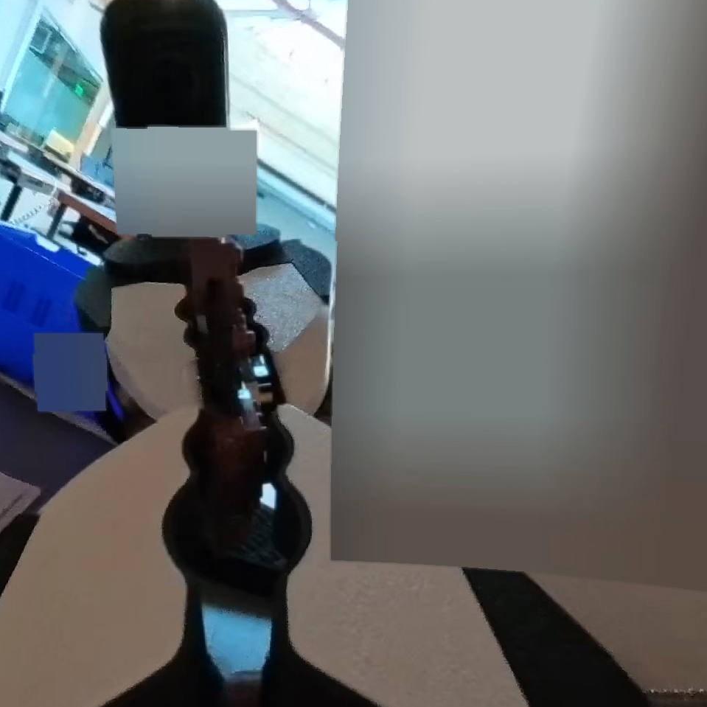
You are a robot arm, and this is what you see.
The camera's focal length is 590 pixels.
Q1. depth of point column 239, row 702
Report lengths in centimeters.
A1. 23.3cm

Q2. the camera and point column 76, row 230 more than 100cm apart? Answer yes or no.
A2. yes

Q3. How far from point column 76, row 230 is point column 229, row 344? Report lengths in centimeters.
A3. 213.4cm

Q4. Between point column 239, row 702 and point column 376, row 631, how far is it? Report lengths in centimeters.
A4. 20.7cm

Q5. How far into the scene is point column 229, row 344, counting from the camera? Report lengths in centimeters.
A5. 12.8cm

Q6. Estimate the distance that separates point column 57, row 638 and point column 312, row 655. Report lengths in centimeters.
A6. 3.2cm

Q7. distance camera point column 57, row 638
Report lengths in centimeters.
A7. 6.3cm

